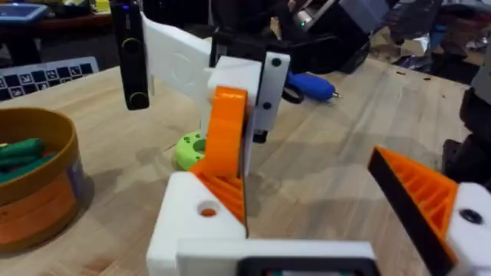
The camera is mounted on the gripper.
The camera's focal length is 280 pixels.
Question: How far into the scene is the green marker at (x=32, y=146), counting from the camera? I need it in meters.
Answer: About 0.274 m

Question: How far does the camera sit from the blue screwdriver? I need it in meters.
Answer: About 0.611 m

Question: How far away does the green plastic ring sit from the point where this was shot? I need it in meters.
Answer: About 0.413 m

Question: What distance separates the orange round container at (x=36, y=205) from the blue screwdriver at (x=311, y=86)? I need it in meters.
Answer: About 0.522 m

